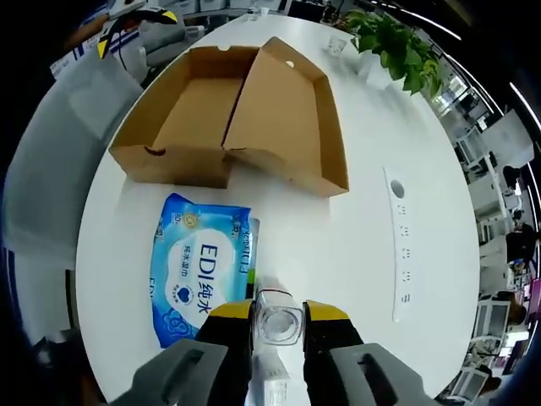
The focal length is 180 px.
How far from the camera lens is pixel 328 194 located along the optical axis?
0.780 feet

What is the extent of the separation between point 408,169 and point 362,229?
233 millimetres

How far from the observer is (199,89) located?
0.920 ft

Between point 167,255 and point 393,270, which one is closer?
point 167,255

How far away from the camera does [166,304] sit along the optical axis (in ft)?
0.491

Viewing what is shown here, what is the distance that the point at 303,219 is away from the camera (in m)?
0.244

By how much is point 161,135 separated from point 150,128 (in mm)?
31

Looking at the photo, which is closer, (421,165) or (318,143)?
(318,143)

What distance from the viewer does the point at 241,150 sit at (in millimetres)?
136

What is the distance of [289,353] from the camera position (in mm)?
189

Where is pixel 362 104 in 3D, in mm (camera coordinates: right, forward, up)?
(222, 367, 299)

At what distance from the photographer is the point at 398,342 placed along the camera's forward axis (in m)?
0.216

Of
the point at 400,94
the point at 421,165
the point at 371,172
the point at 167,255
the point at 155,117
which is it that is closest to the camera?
the point at 167,255

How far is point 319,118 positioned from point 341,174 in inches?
5.23

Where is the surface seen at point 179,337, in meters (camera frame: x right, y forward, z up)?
(-0.109, 0.142, -0.132)

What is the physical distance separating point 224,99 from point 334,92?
0.272 metres

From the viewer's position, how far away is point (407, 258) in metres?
0.264

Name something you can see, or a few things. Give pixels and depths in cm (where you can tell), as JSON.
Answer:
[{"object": "wipes pack", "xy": [199, 276], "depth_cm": 16.5}, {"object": "clear bottle", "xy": [278, 320]}]
